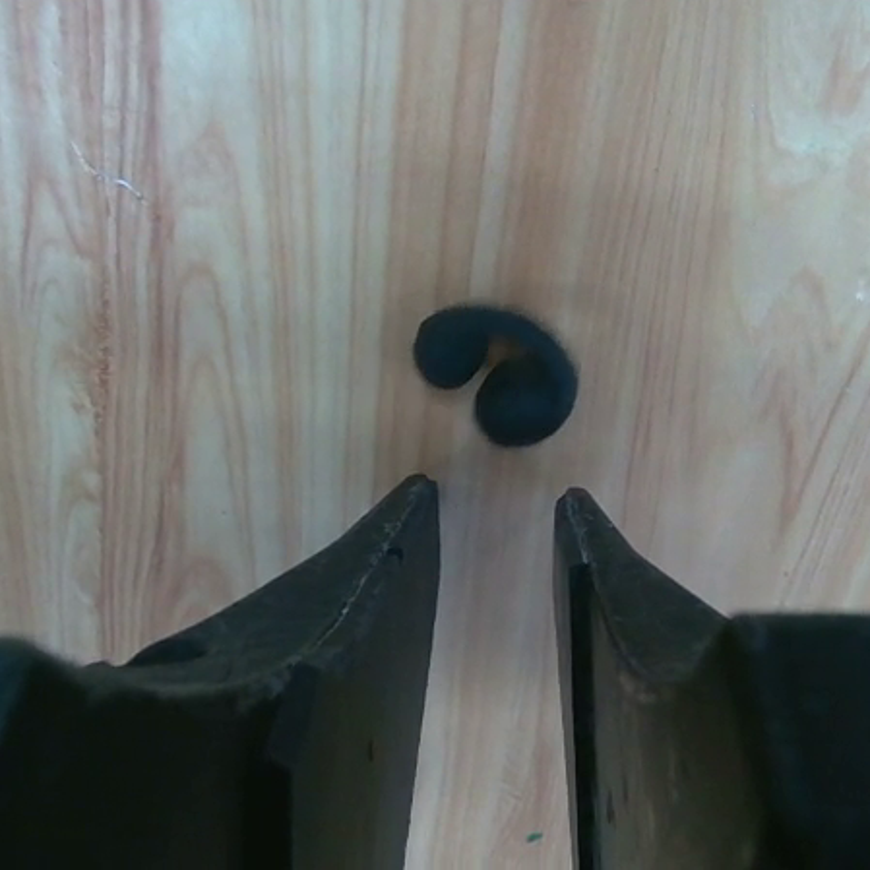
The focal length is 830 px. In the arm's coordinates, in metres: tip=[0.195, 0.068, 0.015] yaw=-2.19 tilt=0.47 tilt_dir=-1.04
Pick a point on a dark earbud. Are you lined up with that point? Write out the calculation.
Dark earbud: pixel (526, 394)
Spot straight below the gripper: (489, 489)
Offset right in the picture: about 0.006 m
Offset up in the picture: about 0.020 m
Picture right, in the arm's axes = (cos(yaw), sin(yaw)) = (cos(-2.19), sin(-2.19)) = (-0.580, -0.814)
Picture up, in the arm's axes = (-sin(yaw), cos(yaw)) = (0.814, -0.580)
Move = offset right * picture right + offset up * picture up = 0.006 * (-0.580, -0.814) + 0.020 * (0.814, -0.580) = (0.013, -0.016) m
Goal = tip + move = (0.195, 0.068) + (0.013, -0.016) = (0.208, 0.052) m
Length of the move = sqrt(0.013^2 + (-0.016)^2) = 0.021 m
Lined up (within 0.02 m)? 0.021 >= 0.02, so no
